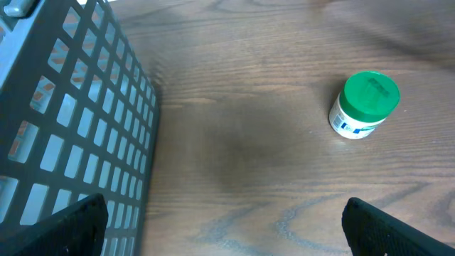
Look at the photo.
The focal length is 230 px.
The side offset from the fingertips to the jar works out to 17.3 cm to the right.
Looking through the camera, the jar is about 28.8 cm away.
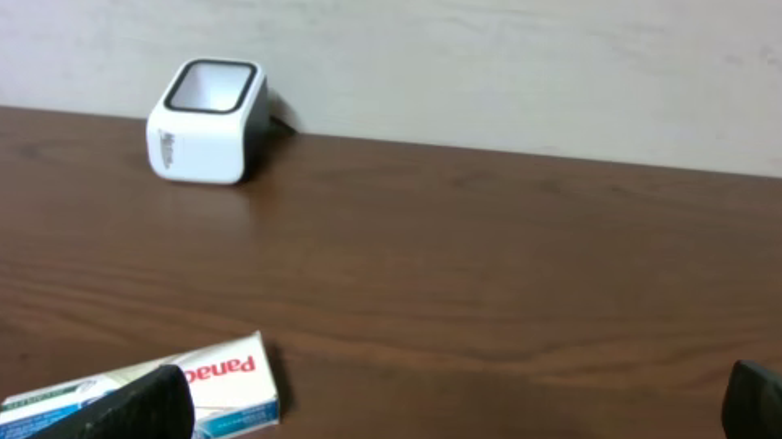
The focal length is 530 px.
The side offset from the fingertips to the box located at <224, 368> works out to 11.8 cm to the left.
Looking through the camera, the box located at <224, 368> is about 26.9 cm away.
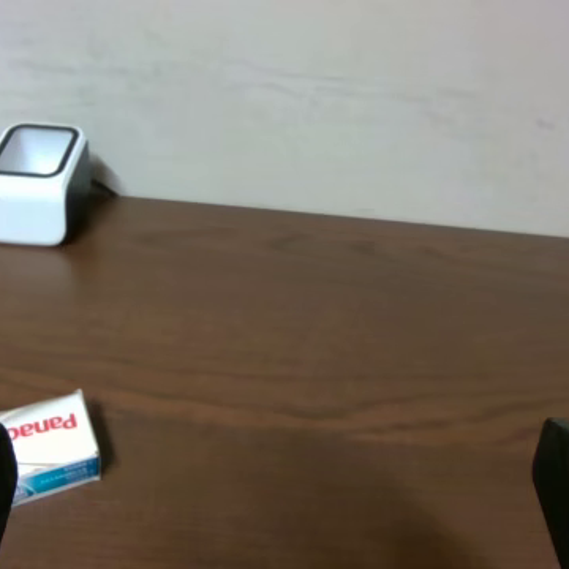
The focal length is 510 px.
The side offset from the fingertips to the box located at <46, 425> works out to 11.8 cm to the left.
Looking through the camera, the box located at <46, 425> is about 26.9 cm away.
